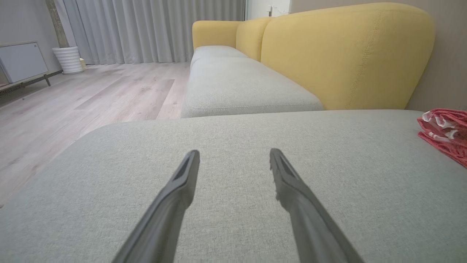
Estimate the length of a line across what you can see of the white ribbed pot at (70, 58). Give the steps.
Actual size ≈ 28.4 cm
Edges: (59, 62), (79, 56)
Size in the image = √((79 − 59)² + (62 − 56)²) = 21 px
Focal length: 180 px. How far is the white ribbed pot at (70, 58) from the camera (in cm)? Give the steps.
Distance from the camera = focal length × actual size / size in the image = 180 × 28.4 / 21 = 243.4 cm
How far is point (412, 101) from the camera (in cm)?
68.6
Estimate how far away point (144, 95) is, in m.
1.762
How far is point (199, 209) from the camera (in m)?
0.225
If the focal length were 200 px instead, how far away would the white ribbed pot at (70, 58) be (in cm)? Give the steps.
Distance from the camera = focal length × actual size / size in the image = 200 × 28.4 / 21 = 270.5 cm
